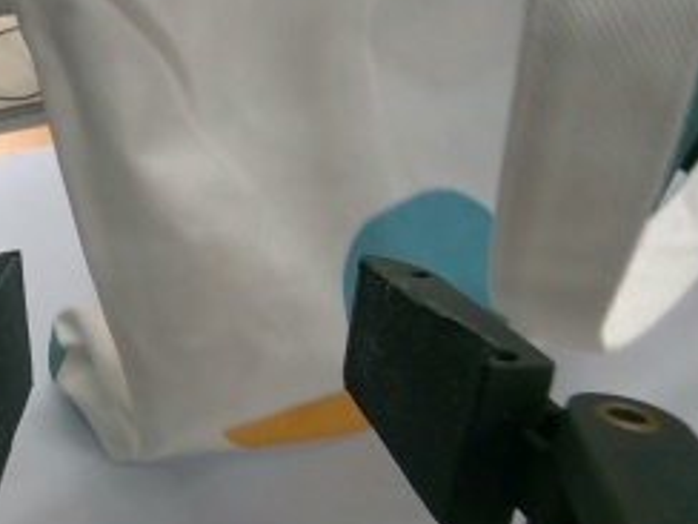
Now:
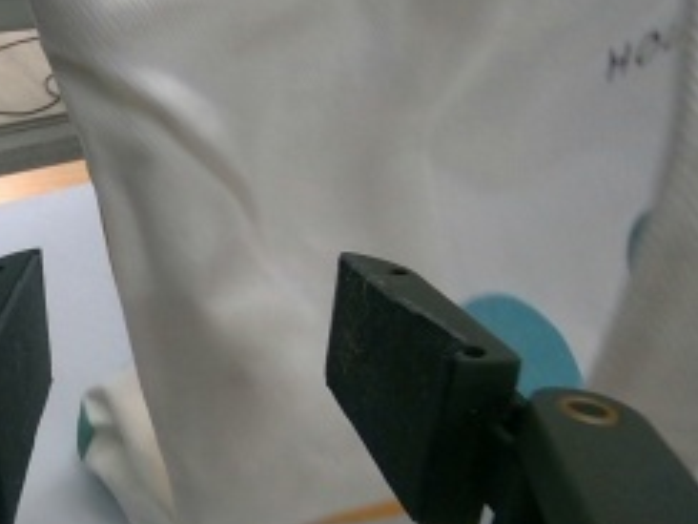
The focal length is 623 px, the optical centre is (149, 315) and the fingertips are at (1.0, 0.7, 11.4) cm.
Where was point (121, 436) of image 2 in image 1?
[90, 355]
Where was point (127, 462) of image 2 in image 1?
[96, 381]
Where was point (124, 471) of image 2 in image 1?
[94, 390]
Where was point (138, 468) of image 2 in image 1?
[106, 385]
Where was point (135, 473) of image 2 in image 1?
[104, 391]
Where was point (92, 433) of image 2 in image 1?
[63, 354]
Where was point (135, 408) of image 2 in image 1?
[101, 323]
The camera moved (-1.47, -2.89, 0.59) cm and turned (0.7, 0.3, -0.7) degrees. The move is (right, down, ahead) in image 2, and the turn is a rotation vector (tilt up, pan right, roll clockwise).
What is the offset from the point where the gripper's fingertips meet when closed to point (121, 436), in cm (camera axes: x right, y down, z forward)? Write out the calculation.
In image 1: (90, 355)
Lens distortion: small
Without the rotation = (90, 355) rotated by (-0.7, -0.3, 0.7) degrees = (86, 362)
Disparity in y = 362 - 436 = -74 px
Pixels from centre = 362 - 315 = 47 px
Depth = (focal length × move down - pixels from centre × move ahead) / disparity = (623 × (-2.89) - 47 × 0.59) / (-74) = (-1800.47 - 27.73) / (-74) = -1828.2 / (-74) = 24.7 cm
Right of the camera = (x - centre x) × depth / focal length = (121 - 149) × 24.7 / 623 = -1.1 cm
Down from the camera = (y - centre y) × depth / focal length = (436 - 315) × 24.7 / 623 = 4.8 cm
Offset = (right, down, depth) - fingertips = (-1.1, 4.8, 24.7) - (1.0, 0.7, 11.4) = (-2.1, 4.1, 13.3) cm
Between the fingers? no
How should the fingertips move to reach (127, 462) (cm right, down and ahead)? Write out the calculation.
In image 1: (96, 381)
Lens distortion: small
Without the rotation = (96, 381) rotated by (-0.7, -0.3, 0.7) degrees = (92, 388)
Disparity in y = 388 - 462 = -74 px
Pixels from centre = 388 - 315 = 73 px
Depth = (focal length × move down - pixels from centre × move ahead) / disparity = (623 × (-2.89) - 73 × 0.59) / (-74) = (-1800.47 - 43.07) / (-74) = -1843.54 / (-74) = 24.9 cm
Right of the camera = (x - centre x) × depth / focal length = (127 - 149) × 24.9 / 623 = -0.9 cm
Down from the camera = (y - centre y) × depth / focal length = (462 - 315) × 24.9 / 623 = 5.9 cm
Offset = (right, down, depth) - fingertips = (-0.9, 5.9, 24.9) - (1.0, 0.7, 11.4) = (-1.9, 5.2, 13.5) cm
Between the fingers? no
